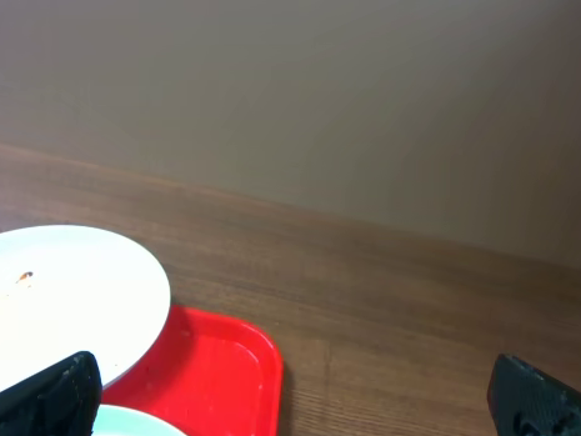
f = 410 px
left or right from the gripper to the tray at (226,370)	left
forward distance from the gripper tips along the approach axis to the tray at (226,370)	17 centimeters
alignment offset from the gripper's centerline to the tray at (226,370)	6 centimeters left / 17 centimeters down
